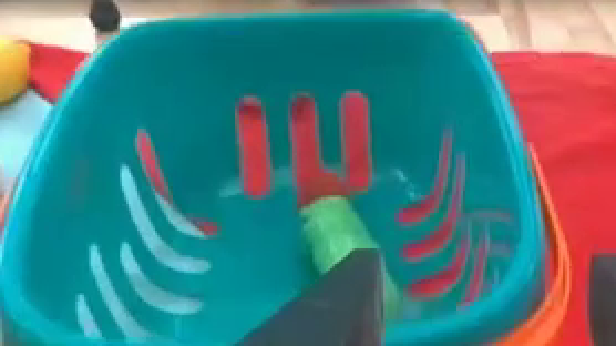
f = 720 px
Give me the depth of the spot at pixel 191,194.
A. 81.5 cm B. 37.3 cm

B. 37.3 cm

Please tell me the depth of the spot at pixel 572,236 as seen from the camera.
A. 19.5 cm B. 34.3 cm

B. 34.3 cm

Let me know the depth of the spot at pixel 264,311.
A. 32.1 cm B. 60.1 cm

A. 32.1 cm

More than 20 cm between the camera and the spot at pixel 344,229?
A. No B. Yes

B. Yes

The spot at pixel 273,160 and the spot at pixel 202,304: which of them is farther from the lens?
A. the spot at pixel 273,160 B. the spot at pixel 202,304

A. the spot at pixel 273,160

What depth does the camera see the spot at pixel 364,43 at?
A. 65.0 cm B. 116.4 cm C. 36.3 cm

C. 36.3 cm

